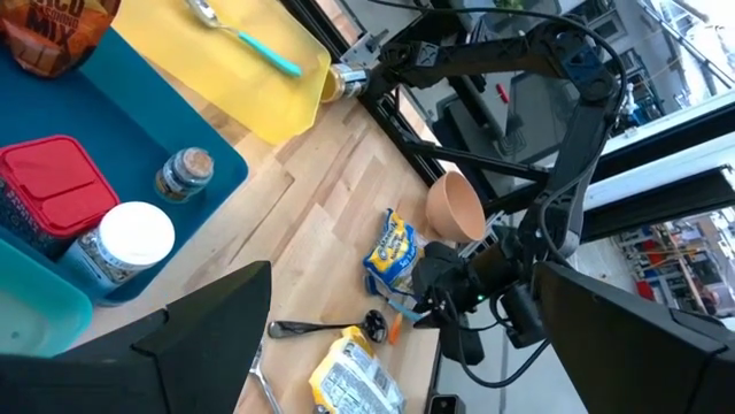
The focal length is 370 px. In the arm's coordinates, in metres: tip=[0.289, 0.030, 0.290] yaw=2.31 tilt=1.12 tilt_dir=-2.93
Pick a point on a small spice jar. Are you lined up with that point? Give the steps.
Small spice jar: at (185, 174)
Going straight down, the gripper lands at: (107, 375)
Offset right in the image ~ -0.003 m
Offset up in the image ~ 0.169 m
Image right, in the arm's axes = (cos(yaw), sin(yaw)) = (cos(2.31), sin(2.31)) = (-0.674, 0.739)
Image up, in the arm's axes = (-sin(yaw), cos(yaw)) = (-0.739, -0.674)
Move = offset right * image right + offset up * image up = -0.003 * (-0.674, 0.739) + 0.169 * (-0.739, -0.674) = (-0.123, -0.116) m
Goal = tip + move = (0.289, 0.030) + (-0.123, -0.116) = (0.166, -0.086) m
Distance to move = sqrt((-0.123)**2 + (-0.116)**2) = 0.169 m
Lined up (within 0.02 m)? 0.169 >= 0.02, so no
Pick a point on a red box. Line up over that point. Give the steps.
Red box: at (57, 193)
Going straight down, the gripper lands at: (107, 375)
Offset right in the image ~ -0.081 m
Offset up in the image ~ 0.095 m
Image right, in the arm's axes = (cos(yaw), sin(yaw)) = (cos(2.31), sin(2.31)) = (-0.674, 0.739)
Image up, in the arm's axes = (-sin(yaw), cos(yaw)) = (-0.739, -0.674)
Move = offset right * image right + offset up * image up = -0.081 * (-0.674, 0.739) + 0.095 * (-0.739, -0.674) = (-0.016, -0.124) m
Goal = tip + move = (0.289, 0.030) + (-0.016, -0.124) = (0.273, -0.094) m
Distance to move = sqrt((-0.016)**2 + (-0.124)**2) = 0.125 m
Lined up before the move (within 0.02 m)? 0.125 >= 0.02, so no
